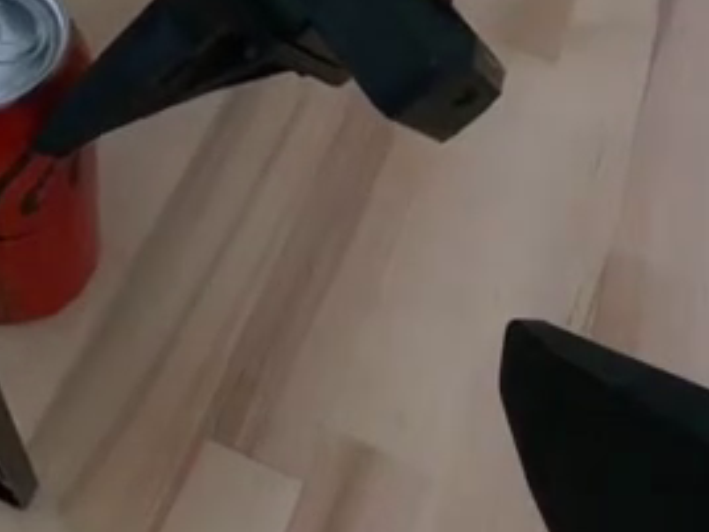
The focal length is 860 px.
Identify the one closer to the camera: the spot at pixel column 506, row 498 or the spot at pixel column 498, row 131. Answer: the spot at pixel column 506, row 498
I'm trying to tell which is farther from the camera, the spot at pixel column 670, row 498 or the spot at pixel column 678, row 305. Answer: the spot at pixel column 678, row 305
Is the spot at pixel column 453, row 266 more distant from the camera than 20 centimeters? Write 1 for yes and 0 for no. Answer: 1
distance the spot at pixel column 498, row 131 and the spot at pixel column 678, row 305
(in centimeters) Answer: 11.6 centimeters
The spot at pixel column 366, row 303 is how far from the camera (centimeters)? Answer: 38.7 centimeters
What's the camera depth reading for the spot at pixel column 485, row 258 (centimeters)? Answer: 41.3 centimeters
